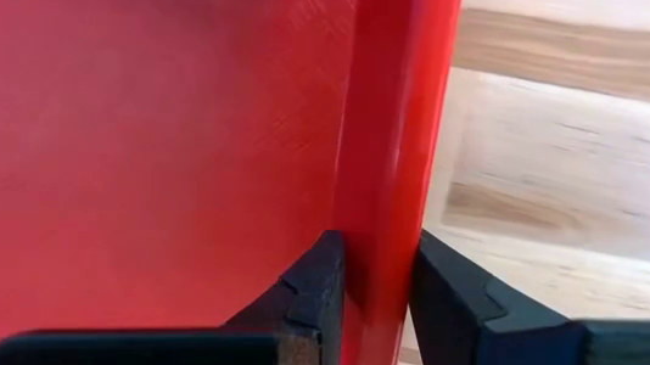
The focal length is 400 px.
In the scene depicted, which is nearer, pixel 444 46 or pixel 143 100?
pixel 444 46

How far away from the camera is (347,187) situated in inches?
4.09

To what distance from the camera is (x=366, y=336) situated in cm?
9.6

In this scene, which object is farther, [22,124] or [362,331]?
[22,124]

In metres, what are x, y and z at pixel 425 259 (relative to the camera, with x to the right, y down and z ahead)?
(0.022, 0.017, 0.084)

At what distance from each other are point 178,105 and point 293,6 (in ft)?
0.139

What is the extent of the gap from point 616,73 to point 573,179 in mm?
29

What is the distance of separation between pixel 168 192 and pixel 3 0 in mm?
72

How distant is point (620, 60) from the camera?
9.8cm

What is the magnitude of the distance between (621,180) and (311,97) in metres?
0.088

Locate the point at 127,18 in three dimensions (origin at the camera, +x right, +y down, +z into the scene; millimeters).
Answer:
(-55, -46, 110)

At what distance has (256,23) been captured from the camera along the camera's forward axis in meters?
0.105

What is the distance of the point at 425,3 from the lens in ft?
0.265

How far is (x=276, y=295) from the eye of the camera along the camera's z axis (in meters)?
0.068

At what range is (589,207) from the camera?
0.350ft

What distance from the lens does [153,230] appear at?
0.399ft

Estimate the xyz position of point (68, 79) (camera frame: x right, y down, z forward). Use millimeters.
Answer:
(-75, -30, 117)

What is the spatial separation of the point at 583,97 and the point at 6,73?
16.5 cm

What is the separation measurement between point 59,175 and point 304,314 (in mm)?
103

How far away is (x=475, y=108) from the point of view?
103mm
